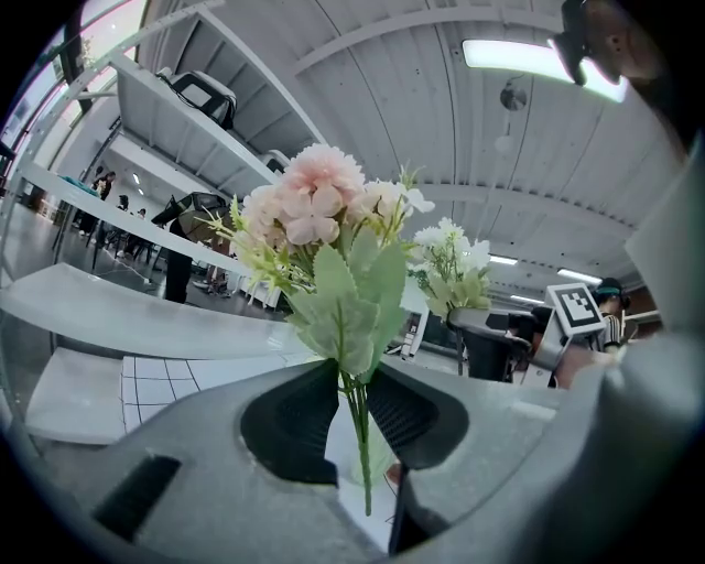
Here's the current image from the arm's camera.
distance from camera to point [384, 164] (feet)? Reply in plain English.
The camera sees point [384, 164] at a depth of 6.7 feet.
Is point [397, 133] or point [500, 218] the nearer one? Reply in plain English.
Weighing point [397, 133] against point [500, 218] for camera distance, the nearer is point [397, 133].
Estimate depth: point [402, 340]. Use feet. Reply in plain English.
The picture puts point [402, 340] at a depth of 15.1 feet.
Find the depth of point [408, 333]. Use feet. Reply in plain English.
Looking through the camera, point [408, 333] is about 15.3 feet away.
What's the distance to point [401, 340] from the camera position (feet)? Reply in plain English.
Judging by eye, point [401, 340] is 15.1 feet from the camera.
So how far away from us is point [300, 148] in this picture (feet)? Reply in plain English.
The distance from the camera to point [300, 148] comes out to 3.0 feet.
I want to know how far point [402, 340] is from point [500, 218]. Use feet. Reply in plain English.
The distance of point [402, 340] from point [500, 218] is about 12.7 feet.
